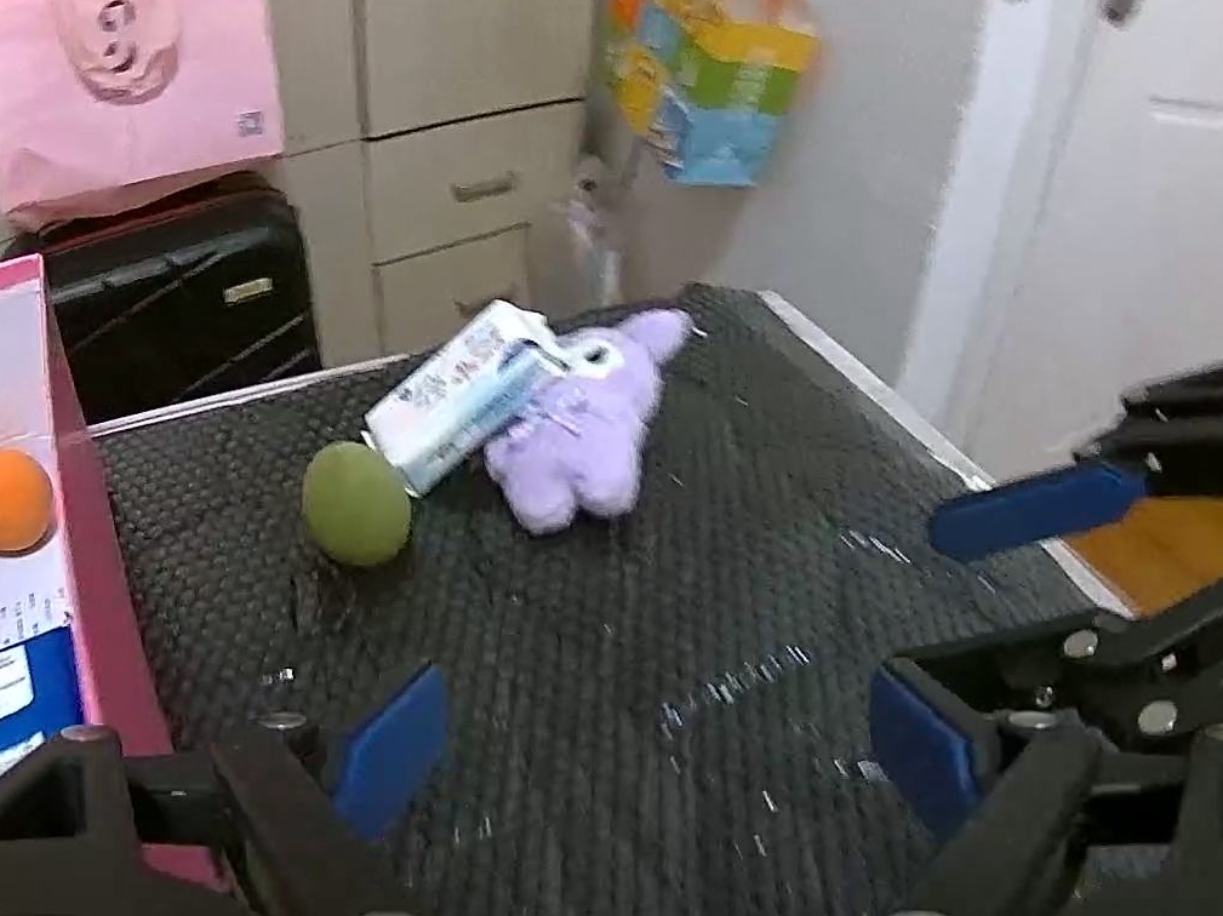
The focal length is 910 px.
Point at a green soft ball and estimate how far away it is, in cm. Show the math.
Location: (355, 503)
Opposite edges: (309, 463), (399, 553)
Span in pixels = √((399 - 309)² + (553 - 463)²) = 127 px
Physical span ≈ 4.7 cm
Distance from the camera = focal length × physical span / span in pixels = 910 × 4.7 / 127 = 33.7 cm
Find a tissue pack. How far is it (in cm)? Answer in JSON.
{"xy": [458, 408], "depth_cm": 35.0}
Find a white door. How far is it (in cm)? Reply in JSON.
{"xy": [1167, 53], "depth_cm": 80.7}
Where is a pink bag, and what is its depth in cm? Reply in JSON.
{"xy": [136, 67], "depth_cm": 75.4}
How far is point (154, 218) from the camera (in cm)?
83.2
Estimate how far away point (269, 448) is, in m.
0.377
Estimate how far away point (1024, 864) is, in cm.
6.9
